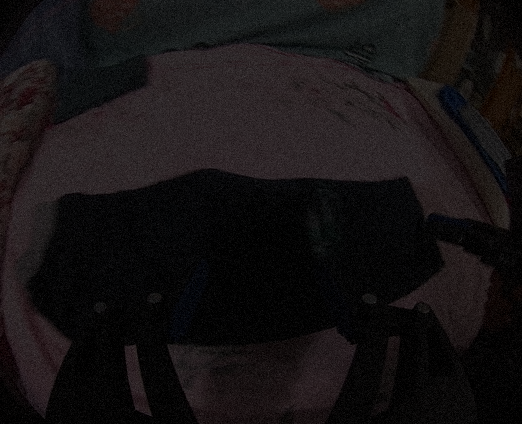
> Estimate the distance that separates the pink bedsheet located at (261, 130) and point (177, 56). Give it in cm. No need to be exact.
34 cm
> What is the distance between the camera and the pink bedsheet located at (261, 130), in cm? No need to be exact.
28 cm
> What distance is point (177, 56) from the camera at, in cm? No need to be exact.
36 cm
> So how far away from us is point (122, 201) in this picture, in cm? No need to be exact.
16 cm
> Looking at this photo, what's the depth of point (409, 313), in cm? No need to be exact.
6 cm
